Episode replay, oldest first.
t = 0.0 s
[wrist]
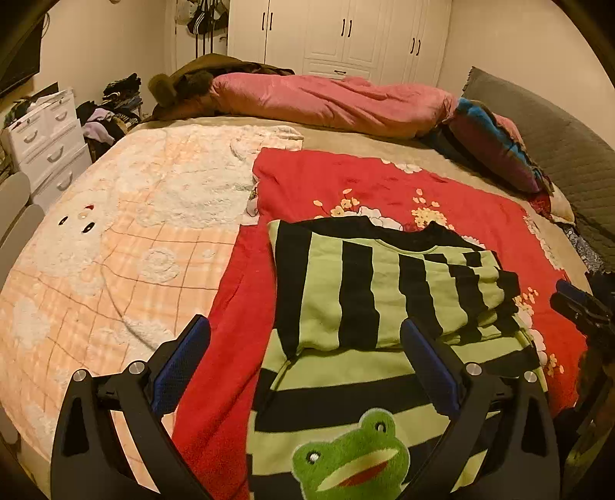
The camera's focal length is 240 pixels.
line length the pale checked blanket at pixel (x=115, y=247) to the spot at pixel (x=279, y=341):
0.315 metres
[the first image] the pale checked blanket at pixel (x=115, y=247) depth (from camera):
0.297 metres
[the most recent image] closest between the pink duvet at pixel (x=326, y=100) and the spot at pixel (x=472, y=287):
The spot at pixel (x=472, y=287)
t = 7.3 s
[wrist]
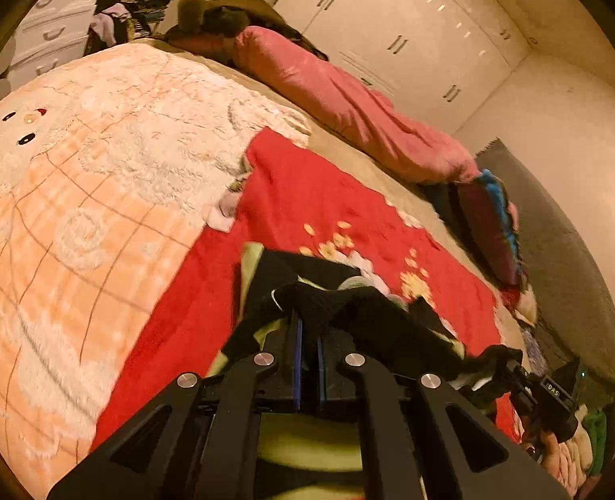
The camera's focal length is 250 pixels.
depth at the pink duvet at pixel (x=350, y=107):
0.640 metres
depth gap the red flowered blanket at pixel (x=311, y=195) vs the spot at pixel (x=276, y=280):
0.163 metres
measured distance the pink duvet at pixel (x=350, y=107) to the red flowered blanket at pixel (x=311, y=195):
0.456 metres
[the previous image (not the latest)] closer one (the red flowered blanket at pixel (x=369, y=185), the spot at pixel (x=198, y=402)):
The spot at pixel (x=198, y=402)
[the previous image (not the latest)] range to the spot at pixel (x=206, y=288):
0.276 metres
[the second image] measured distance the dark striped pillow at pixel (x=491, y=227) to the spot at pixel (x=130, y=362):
0.960 metres
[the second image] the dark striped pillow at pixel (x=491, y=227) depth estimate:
0.679 metres
